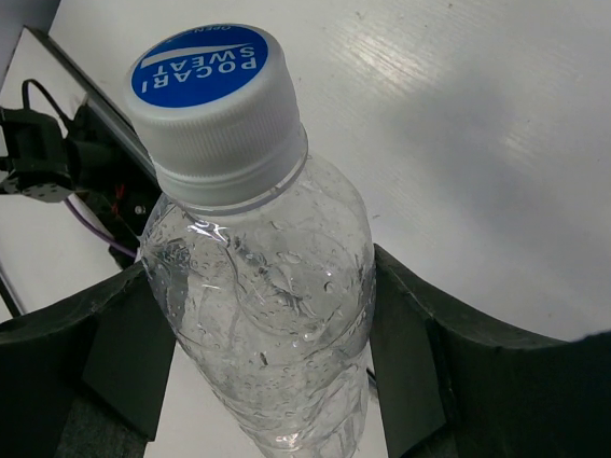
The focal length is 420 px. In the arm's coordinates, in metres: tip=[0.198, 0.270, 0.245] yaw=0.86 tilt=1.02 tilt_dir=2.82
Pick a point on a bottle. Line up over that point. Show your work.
Bottle: pixel (258, 255)
Spot straight below the gripper: (431, 228)
Offset right in the image ≈ 0.020 m (measured in the arm's xy plane; from this camera angle, the point appears left of the landing spot)
Offset up in the image ≈ 0.003 m
Image right, in the arm's axes = (cos(yaw), sin(yaw)) = (cos(0.86), sin(0.86)) = (0.652, 0.758)
Image up, in the arm's axes = (-sin(yaw), cos(yaw)) = (-0.758, 0.652)
Move = offset right × image right + offset up × image up = 0.020 × (0.652, 0.758) + 0.003 × (-0.758, 0.652) = (0.011, 0.017) m
Target = tip + move = (0.198, 0.270) + (0.011, 0.017) = (0.209, 0.287) m
Distance to move = √(0.011² + 0.017²) = 0.02025 m
Lined up to begin with (within 0.02 m)? 0.02025 ≥ 0.02, so no
